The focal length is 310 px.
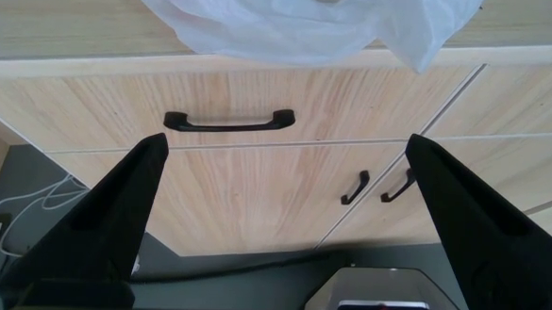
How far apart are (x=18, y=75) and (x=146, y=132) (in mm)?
115

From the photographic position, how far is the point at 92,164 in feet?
1.24

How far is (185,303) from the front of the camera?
95.5cm

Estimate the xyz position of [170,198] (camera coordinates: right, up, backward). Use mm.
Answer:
(-169, -69, -502)

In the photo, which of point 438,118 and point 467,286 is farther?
point 438,118

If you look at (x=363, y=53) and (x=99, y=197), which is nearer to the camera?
(x=99, y=197)

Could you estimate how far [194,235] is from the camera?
729mm

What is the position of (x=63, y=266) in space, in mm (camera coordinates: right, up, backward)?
(-47, -25, -68)

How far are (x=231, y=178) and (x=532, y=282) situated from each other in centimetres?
39.5

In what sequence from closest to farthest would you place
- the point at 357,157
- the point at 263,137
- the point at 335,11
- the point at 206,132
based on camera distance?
the point at 335,11 → the point at 206,132 → the point at 263,137 → the point at 357,157

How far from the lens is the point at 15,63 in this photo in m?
0.22

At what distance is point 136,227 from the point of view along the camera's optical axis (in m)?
0.10

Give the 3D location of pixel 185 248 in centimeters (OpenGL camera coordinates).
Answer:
(-24.6, -25.5, -85.6)

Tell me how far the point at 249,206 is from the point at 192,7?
1.340 ft

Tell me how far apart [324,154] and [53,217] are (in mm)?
1037

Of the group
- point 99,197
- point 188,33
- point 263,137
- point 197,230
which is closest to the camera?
point 99,197

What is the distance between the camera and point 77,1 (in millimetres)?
251

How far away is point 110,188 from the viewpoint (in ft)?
0.30

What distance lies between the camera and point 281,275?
1.01 metres

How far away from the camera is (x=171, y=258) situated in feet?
3.28

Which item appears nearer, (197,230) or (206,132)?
(206,132)

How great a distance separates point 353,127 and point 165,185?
0.28 meters

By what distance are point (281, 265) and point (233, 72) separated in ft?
2.87
